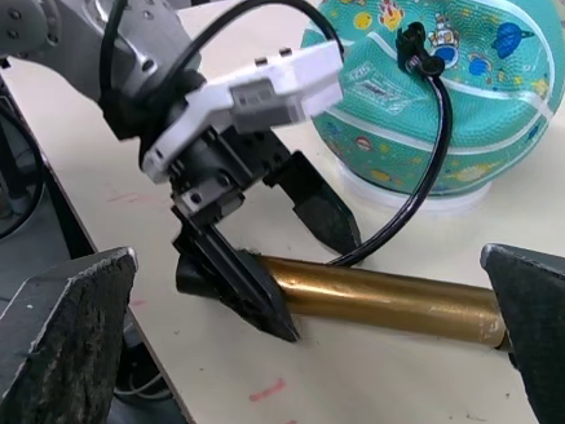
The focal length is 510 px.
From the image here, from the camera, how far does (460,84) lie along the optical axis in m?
0.307

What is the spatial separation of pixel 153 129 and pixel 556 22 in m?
0.236

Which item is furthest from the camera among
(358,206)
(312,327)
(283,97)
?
(358,206)

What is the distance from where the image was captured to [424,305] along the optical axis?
252 millimetres

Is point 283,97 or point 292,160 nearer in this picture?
point 283,97

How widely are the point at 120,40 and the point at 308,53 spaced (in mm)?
93

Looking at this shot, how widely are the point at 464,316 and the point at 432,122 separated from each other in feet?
0.377

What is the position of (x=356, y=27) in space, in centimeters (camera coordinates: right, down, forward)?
(5.1, -12.6, 35.7)

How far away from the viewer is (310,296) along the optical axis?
10.32 inches

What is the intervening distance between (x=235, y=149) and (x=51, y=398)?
191 millimetres

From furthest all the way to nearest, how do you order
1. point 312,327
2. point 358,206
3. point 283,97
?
1. point 358,206
2. point 312,327
3. point 283,97

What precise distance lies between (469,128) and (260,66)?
0.135m

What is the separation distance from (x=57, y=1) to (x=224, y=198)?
12.1 cm

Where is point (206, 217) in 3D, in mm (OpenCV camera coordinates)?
(-37, 3, 247)

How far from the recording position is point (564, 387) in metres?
0.077

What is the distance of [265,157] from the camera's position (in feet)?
0.845

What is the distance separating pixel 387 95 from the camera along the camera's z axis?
0.321 m

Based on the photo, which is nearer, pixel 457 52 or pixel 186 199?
pixel 186 199

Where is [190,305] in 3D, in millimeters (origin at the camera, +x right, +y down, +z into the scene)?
(-53, 54, 289)

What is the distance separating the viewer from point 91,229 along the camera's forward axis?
34.7cm

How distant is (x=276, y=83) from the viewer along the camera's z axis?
0.216 meters

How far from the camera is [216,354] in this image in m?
0.261
